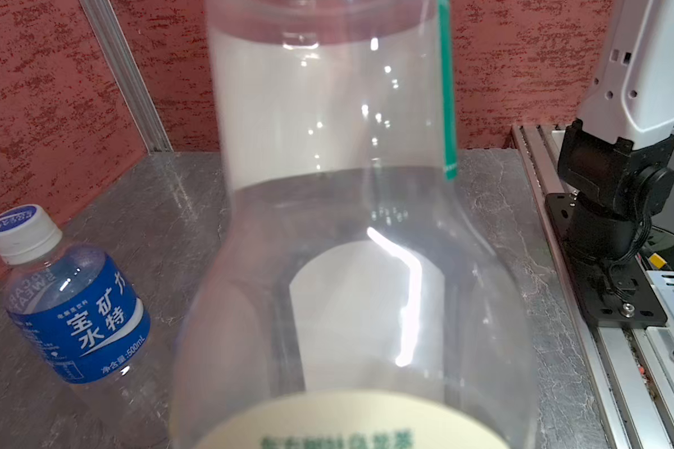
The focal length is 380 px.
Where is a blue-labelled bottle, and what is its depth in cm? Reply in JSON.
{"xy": [81, 322], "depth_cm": 24.5}
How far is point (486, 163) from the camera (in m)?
0.62
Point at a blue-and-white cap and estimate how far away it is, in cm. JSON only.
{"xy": [19, 228], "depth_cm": 22.1}
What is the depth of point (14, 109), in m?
0.56
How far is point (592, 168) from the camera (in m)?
0.35
